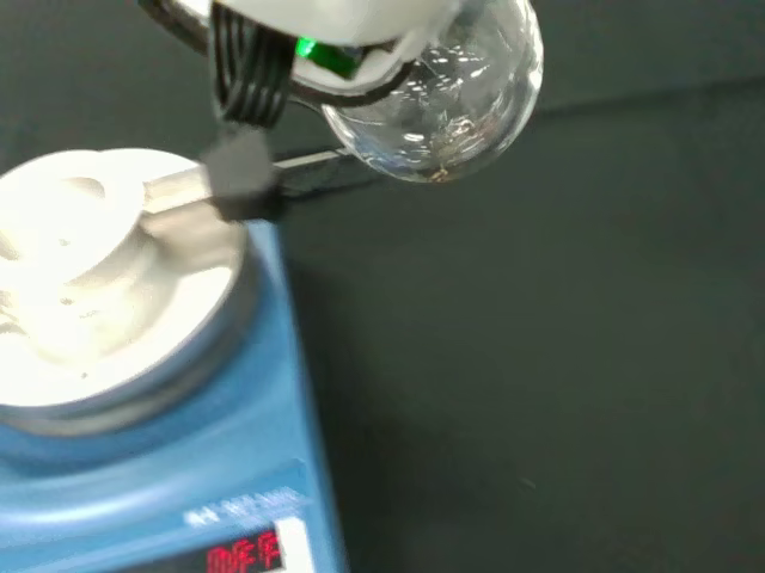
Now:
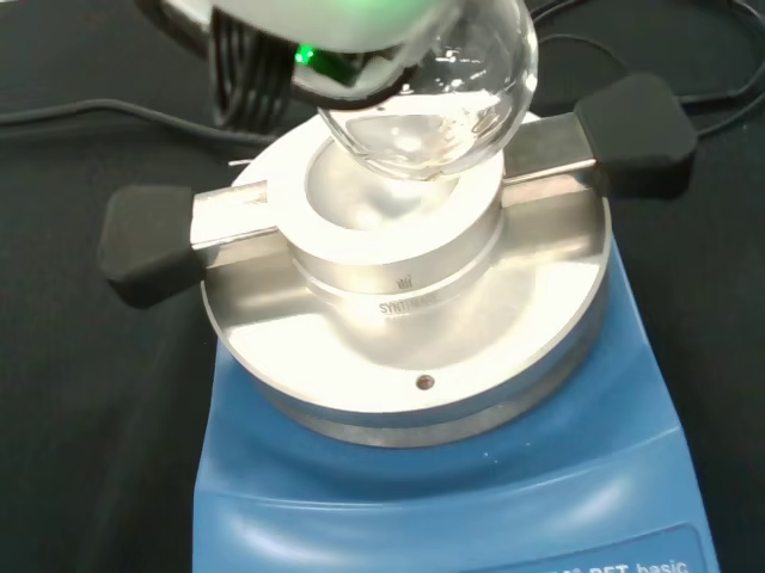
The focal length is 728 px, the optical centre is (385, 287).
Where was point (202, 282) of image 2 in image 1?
out of view
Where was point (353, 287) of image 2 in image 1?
[29, 308]
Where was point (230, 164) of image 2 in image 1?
hidden
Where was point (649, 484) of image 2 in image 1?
[271, 433]
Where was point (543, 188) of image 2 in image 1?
[179, 216]
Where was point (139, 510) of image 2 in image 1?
out of view
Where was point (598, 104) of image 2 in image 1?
[223, 152]
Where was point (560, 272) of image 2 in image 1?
[202, 281]
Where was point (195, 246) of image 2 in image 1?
out of view
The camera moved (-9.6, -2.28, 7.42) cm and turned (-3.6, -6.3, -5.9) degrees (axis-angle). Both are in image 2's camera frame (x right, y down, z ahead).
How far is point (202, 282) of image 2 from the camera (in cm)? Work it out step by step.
Same point in image 1: out of view, so can't triangulate
Depth by eye ≈ 25.4 cm
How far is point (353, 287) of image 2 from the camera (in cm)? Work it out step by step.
Same point in image 1: (29, 308)
Lens distortion: small
Corrected for the turn = (29, 308) rotated by (3.6, 6.3, 5.9) degrees = (125, 231)
Shift in x = 125 - 353 = -228 px
Pixels from centre = 125 - 385 = -260 px
Depth = (focal length · move right - pixels from centre · move ahead) / shift = (728 · (-9.6) - (-260) · 7.42) / (-228) = (-6988.8 - (-1929.2)) / (-228) = -5059.6 / (-228) = 22.2 cm
